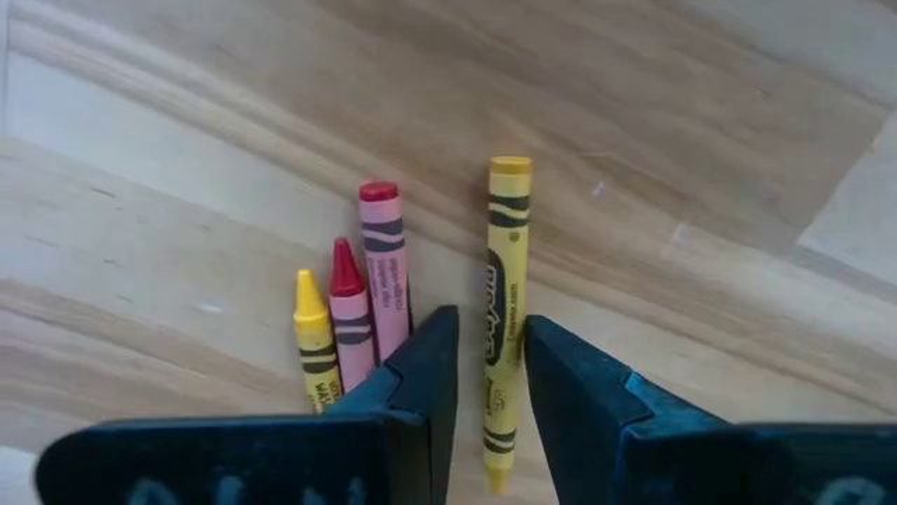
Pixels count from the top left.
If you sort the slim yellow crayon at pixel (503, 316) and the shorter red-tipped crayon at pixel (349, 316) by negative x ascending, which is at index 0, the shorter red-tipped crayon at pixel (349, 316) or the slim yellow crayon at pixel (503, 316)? The slim yellow crayon.
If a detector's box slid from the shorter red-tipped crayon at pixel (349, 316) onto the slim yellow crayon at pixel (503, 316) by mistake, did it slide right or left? Right.
